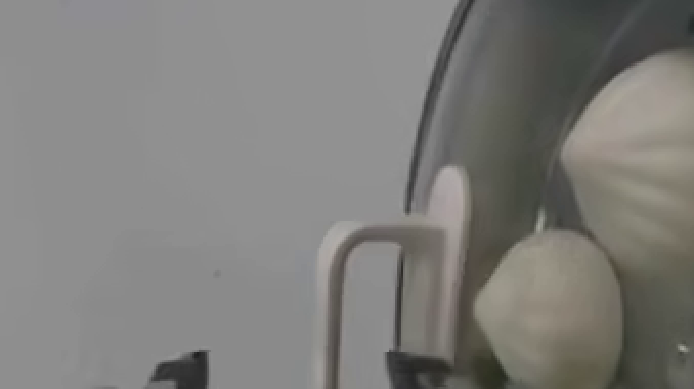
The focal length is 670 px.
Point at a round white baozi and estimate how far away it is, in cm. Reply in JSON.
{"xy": [551, 291], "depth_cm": 27.8}
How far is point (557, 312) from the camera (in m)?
0.273
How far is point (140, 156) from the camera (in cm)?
55.0
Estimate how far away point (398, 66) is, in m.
0.538
